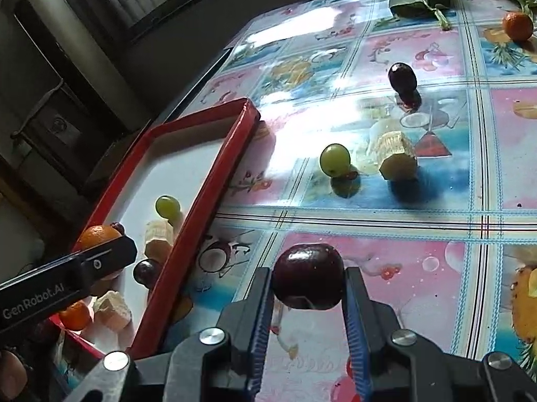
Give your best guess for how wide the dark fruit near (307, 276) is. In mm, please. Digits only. 26
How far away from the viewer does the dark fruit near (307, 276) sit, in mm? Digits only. 111
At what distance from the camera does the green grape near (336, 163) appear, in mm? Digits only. 232
